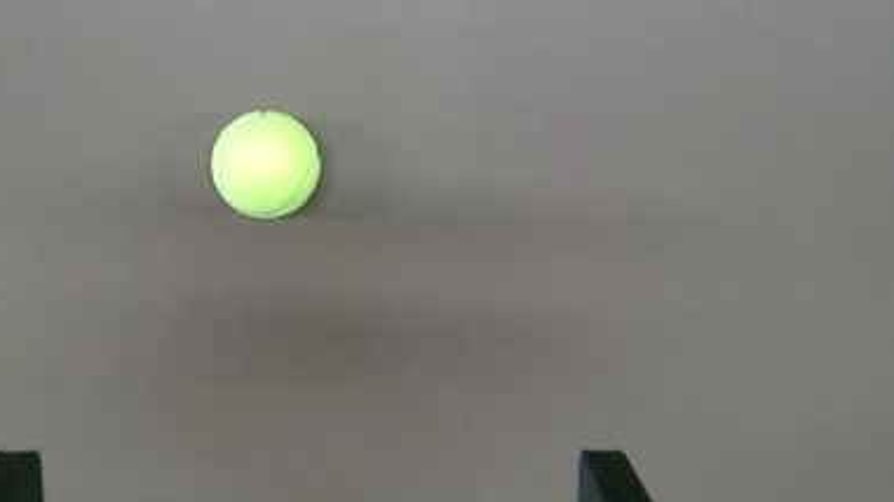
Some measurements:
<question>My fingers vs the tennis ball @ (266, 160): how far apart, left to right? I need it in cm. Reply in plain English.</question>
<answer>The side offset from the fingertips to the tennis ball @ (266, 160) works out to 5 centimeters left.</answer>
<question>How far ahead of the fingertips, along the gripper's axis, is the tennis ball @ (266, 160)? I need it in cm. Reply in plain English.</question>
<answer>Ignoring sideways offset, the tennis ball @ (266, 160) is ahead of the fingertips along the gripper's pointing direction by 37 centimeters.</answer>
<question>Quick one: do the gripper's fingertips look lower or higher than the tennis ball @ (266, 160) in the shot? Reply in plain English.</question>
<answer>The gripper's fingertips are lower in the shot.</answer>
